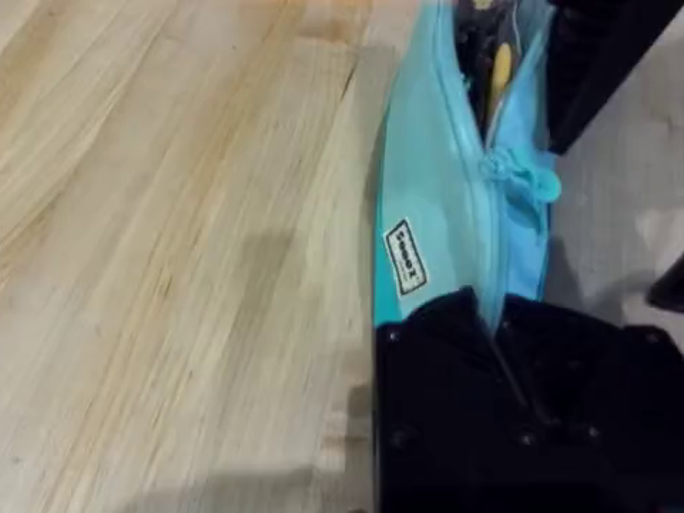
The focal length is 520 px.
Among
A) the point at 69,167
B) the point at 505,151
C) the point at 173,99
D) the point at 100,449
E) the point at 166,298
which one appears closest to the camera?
the point at 505,151

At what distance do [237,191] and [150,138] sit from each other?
6.8cm

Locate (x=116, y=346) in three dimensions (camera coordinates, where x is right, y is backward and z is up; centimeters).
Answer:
(-11.3, -26.6, -4.6)

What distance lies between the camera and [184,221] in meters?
0.298

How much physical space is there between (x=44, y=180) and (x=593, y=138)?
13.19 inches

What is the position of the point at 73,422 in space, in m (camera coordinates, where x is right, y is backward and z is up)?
(-0.127, -0.250, -0.078)

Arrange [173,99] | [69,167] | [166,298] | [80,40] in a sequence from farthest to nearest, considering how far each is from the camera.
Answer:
1. [80,40]
2. [173,99]
3. [69,167]
4. [166,298]

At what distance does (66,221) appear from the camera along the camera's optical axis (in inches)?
11.77

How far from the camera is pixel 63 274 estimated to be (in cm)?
28.4

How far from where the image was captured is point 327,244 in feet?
0.955

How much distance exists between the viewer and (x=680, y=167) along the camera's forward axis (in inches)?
12.38

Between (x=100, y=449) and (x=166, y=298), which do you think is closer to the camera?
(x=100, y=449)

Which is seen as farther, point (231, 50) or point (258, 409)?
point (231, 50)

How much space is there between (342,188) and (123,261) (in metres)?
0.128

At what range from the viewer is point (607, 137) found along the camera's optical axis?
325 millimetres

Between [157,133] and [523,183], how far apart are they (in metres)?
0.229

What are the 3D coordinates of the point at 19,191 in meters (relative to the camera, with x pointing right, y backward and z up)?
(-0.186, -0.308, 0.037)

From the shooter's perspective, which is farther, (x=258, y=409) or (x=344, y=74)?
(x=344, y=74)

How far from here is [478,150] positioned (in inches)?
7.89

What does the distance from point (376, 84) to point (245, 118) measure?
0.292 feet

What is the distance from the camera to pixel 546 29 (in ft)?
0.726

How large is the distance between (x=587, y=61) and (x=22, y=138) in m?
0.317

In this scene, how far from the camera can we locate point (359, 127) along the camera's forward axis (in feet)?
1.077
